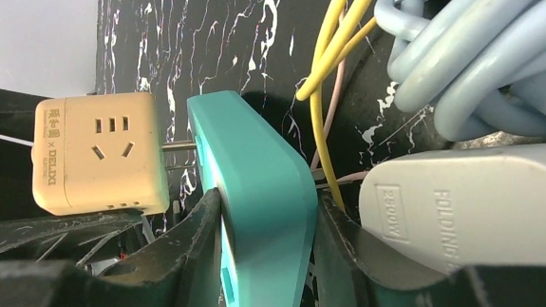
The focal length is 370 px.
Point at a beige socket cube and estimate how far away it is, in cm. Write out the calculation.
Location: (97, 157)
Edge pixels: (32, 156), (161, 153)
Apparent size = sqrt((161 - 32)**2 + (156 - 153)**2) = 129 px
Real size ~ 5.9 cm
Distance from the camera = focal length * real size / apparent size = 370 * 5.9 / 129 = 16.9 cm
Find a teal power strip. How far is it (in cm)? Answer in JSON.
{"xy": [264, 181], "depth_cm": 12.3}
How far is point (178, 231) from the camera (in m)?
0.10
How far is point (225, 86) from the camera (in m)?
0.25
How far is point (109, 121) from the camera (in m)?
0.19
